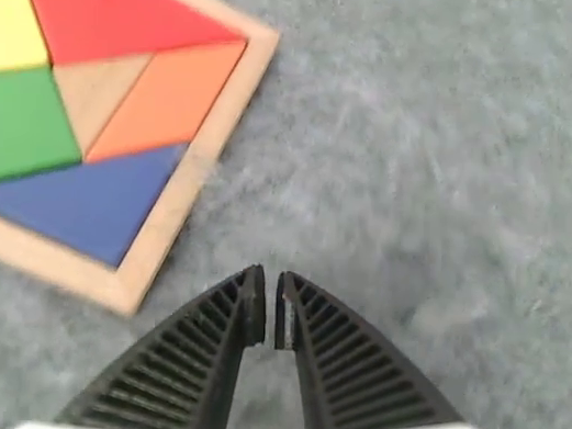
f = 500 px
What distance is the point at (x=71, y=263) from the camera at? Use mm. approximately 140 mm
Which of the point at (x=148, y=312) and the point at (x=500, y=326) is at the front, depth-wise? the point at (x=148, y=312)
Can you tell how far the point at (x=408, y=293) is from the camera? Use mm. approximately 175 mm
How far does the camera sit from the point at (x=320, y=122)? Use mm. approximately 187 mm
